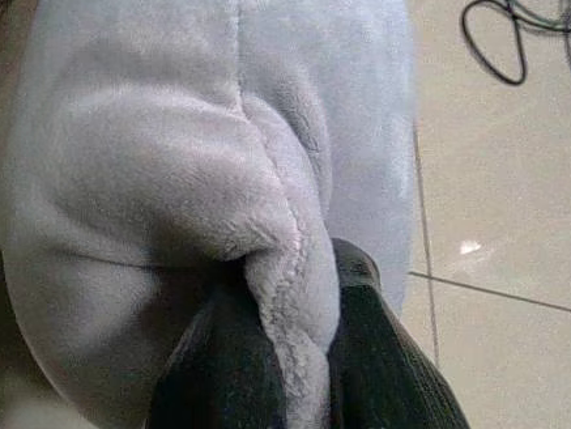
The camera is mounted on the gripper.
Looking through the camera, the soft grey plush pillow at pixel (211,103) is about 8.8 cm away.
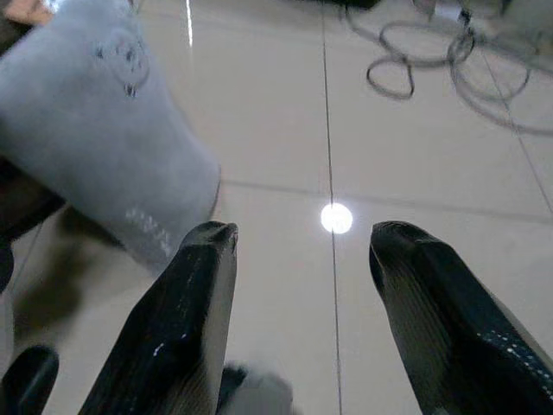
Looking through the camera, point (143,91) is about 47.7 cm away.
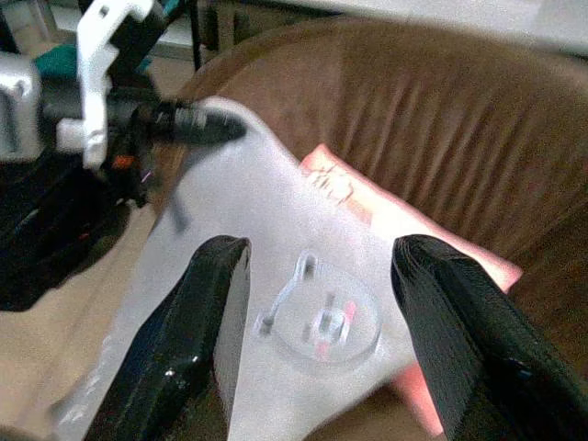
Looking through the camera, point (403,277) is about 9.2 cm away.
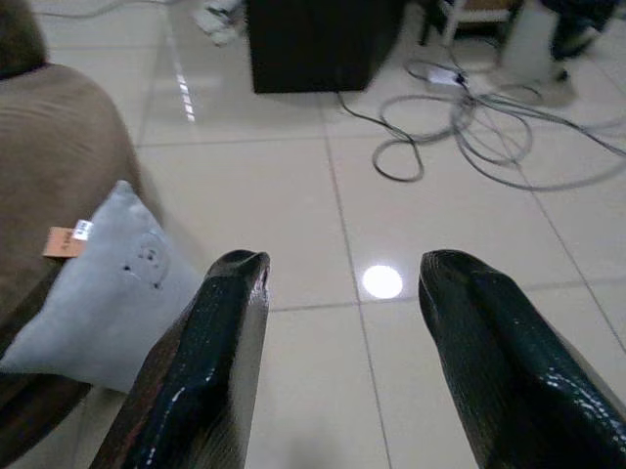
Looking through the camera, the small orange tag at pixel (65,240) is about 54.4 cm away.
